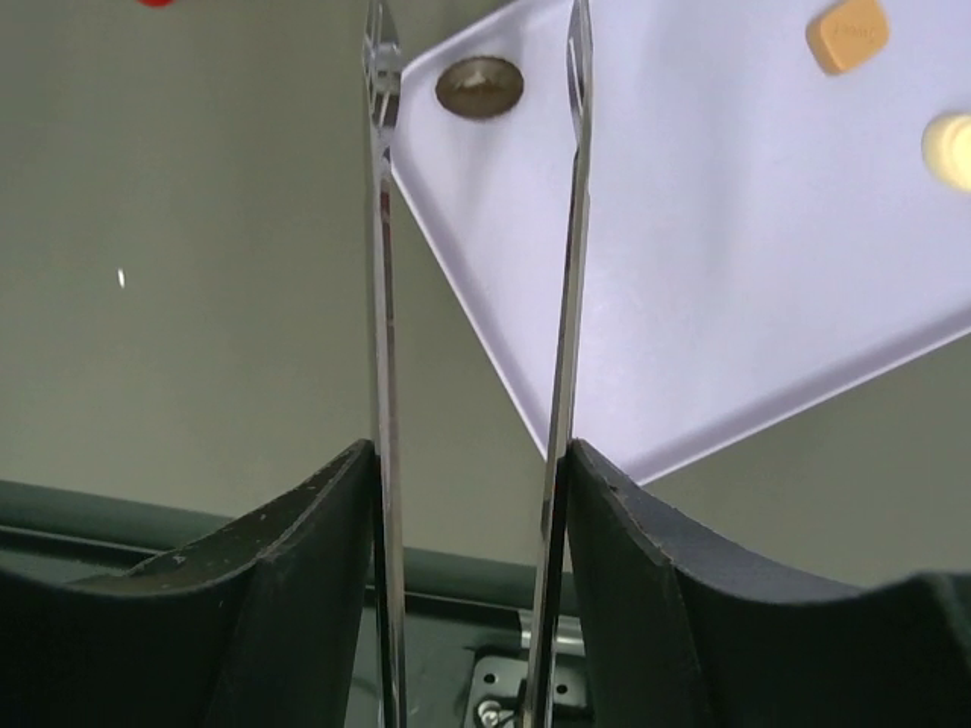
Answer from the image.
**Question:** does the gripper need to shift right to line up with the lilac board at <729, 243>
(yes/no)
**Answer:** Yes.

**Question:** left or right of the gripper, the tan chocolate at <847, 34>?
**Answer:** right

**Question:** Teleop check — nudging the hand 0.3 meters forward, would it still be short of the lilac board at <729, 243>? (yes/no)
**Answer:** No.

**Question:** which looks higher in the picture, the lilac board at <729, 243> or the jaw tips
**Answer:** The lilac board at <729, 243>.

